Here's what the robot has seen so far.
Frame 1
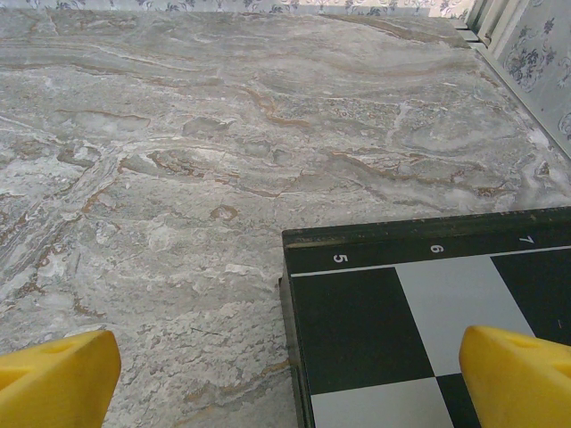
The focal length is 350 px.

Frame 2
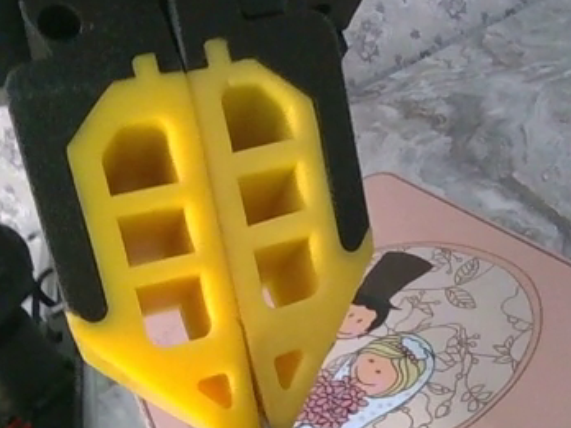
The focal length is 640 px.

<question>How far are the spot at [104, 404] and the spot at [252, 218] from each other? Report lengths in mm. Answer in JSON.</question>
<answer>{"value_mm": 363}</answer>
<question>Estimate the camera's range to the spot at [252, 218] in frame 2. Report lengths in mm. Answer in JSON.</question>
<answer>{"value_mm": 107}</answer>
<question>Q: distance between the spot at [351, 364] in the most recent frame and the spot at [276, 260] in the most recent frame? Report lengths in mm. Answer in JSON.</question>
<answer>{"value_mm": 157}</answer>
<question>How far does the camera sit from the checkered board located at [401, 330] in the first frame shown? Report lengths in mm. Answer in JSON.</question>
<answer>{"value_mm": 116}</answer>
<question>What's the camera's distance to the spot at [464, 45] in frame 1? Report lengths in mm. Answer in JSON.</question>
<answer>{"value_mm": 338}</answer>
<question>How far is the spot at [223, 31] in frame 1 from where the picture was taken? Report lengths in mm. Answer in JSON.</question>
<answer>{"value_mm": 331}</answer>
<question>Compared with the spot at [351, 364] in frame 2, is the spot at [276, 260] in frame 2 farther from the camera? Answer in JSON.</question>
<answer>{"value": false}</answer>
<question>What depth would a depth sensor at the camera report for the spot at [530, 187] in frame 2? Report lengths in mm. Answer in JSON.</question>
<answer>{"value_mm": 450}</answer>
